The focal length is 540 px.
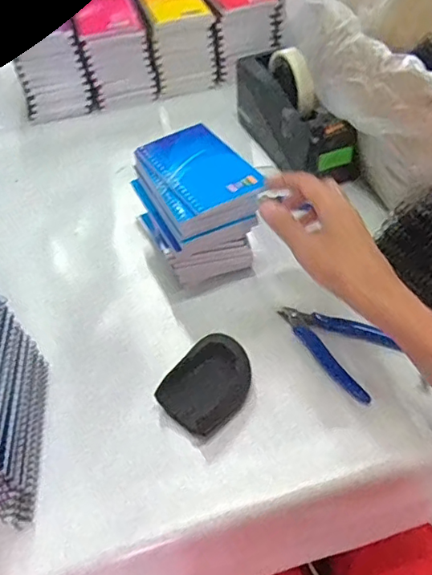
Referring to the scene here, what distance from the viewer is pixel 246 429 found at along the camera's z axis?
1.489ft

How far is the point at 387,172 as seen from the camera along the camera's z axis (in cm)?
58.0

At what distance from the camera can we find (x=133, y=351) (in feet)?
1.690

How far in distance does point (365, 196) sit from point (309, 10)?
21.2 centimetres

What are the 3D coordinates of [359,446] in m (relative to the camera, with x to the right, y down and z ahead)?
(0.117, 0.130, 0.438)

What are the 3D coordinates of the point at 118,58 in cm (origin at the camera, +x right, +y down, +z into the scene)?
(-13.4, -31.4, 73.7)

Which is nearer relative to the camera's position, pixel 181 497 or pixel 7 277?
pixel 181 497

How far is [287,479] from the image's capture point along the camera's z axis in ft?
1.391

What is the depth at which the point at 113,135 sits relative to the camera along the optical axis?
75.1cm

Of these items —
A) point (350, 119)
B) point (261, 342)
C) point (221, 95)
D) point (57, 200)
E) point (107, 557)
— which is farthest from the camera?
point (221, 95)

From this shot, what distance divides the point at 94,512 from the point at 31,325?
201 millimetres

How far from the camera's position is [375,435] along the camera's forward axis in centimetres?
44.4

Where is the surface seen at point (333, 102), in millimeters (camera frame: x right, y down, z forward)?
(126, -198, 575)

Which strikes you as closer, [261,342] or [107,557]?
[107,557]

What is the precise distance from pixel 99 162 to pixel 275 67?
0.831 ft

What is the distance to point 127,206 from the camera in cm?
65.3

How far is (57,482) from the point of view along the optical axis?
1.421ft

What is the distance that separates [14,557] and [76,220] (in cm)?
37.3

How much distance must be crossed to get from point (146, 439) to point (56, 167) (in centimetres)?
41.3

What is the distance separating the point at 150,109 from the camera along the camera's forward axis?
78.1cm

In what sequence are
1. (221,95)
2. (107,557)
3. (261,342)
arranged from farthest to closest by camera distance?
(221,95)
(261,342)
(107,557)

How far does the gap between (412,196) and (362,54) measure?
15.7cm

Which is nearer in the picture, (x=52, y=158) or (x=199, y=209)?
(x=199, y=209)
